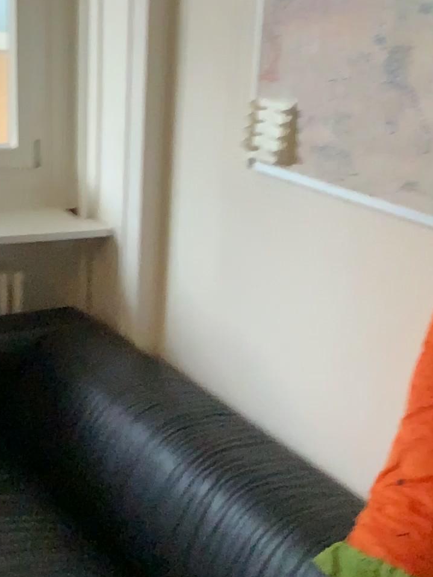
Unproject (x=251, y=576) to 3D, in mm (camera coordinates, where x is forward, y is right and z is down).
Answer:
(1831, 67, 549)

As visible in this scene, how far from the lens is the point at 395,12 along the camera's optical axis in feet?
5.74

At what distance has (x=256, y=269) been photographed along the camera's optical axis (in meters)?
2.29

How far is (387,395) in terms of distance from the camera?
1911 mm

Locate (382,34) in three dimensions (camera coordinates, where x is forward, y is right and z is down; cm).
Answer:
(179, 31, -47)

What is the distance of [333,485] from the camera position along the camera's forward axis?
1936 millimetres

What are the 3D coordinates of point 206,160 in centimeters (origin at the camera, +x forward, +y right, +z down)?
(245, -3, -32)

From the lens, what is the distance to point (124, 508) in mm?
2200

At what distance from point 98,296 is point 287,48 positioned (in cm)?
132

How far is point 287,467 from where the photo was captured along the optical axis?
1.98 m

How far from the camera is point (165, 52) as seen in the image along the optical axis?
99.0 inches

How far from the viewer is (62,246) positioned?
121 inches

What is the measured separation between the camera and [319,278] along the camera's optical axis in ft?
6.78

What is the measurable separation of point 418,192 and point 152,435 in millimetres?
837
